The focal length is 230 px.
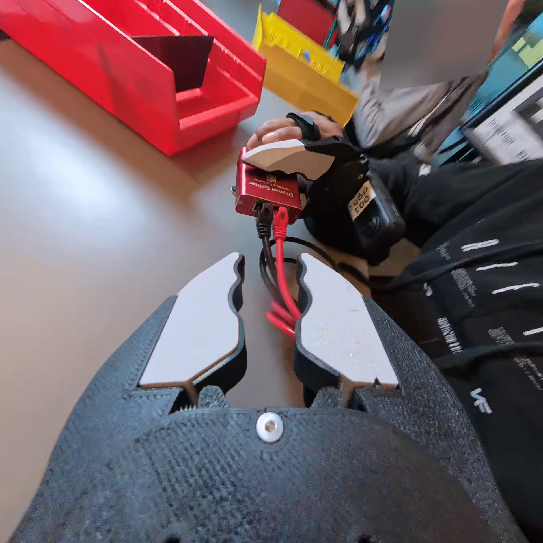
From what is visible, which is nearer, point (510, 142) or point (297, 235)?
point (297, 235)

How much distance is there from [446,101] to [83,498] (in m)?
1.15

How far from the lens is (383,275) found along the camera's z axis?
419mm

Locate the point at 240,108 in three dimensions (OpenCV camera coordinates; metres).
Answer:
(-0.047, -0.249, 0.347)

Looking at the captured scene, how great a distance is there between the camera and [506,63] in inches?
134.28

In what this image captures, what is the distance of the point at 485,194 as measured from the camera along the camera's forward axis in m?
0.34

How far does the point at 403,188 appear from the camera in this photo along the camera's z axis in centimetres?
40.1

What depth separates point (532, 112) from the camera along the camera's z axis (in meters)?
0.49

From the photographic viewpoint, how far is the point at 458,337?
26.2cm

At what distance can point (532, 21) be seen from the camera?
10.694 ft

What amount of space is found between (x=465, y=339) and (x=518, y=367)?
46mm

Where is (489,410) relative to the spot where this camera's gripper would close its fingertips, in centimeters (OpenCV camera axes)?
(20.7, 14.0, 7.1)

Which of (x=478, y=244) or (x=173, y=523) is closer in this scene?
(x=173, y=523)

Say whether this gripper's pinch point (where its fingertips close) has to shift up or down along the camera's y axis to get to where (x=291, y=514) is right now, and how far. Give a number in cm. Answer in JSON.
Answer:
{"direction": "down", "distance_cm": 5.0}

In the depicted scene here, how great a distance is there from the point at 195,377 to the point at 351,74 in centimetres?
120.5

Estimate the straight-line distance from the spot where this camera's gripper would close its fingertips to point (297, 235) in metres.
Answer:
0.21

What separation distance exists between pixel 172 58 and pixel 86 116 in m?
0.14

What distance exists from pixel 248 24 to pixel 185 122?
86.4cm

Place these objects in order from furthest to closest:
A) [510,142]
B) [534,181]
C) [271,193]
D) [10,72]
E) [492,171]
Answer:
[510,142]
[492,171]
[534,181]
[10,72]
[271,193]

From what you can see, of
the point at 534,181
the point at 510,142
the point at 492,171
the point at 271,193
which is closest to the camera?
the point at 271,193

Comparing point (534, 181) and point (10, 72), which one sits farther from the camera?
point (534, 181)

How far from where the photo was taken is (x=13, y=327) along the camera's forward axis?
161mm

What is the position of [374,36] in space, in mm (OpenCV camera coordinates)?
(320, -733, 710)

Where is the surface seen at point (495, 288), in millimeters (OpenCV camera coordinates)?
(253, 20, 257)

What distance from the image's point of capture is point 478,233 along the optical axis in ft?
1.03

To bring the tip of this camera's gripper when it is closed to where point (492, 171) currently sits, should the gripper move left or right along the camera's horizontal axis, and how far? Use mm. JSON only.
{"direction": "right", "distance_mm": 342}

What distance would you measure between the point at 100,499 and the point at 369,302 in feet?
0.30
